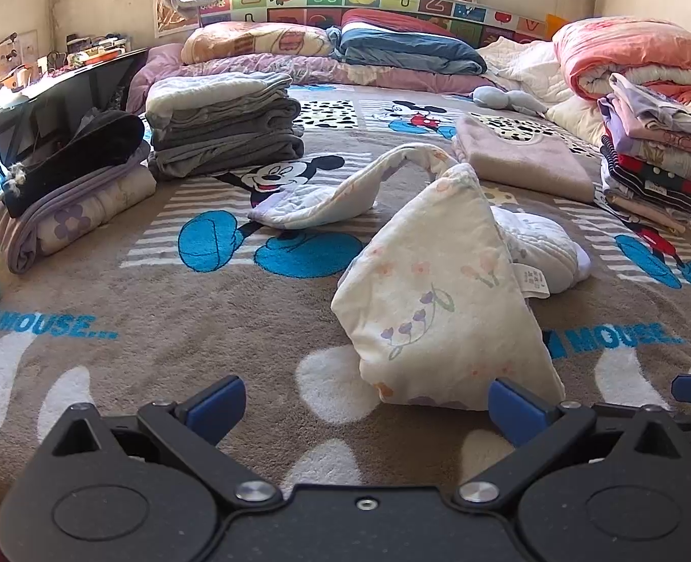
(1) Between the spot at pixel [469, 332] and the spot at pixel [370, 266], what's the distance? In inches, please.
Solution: Roughly 3.5 inches in a straight line.
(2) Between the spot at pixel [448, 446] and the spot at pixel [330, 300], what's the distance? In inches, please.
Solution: Roughly 6.3 inches in a straight line.
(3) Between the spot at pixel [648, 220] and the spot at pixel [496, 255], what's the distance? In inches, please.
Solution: Roughly 21.5 inches in a straight line.
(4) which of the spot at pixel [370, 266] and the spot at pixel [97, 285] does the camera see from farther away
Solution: I think the spot at pixel [97, 285].
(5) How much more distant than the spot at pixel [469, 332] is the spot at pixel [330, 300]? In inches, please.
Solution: Close to 4.5 inches.
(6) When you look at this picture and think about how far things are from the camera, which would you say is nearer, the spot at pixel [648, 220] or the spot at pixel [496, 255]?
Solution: The spot at pixel [496, 255] is nearer.
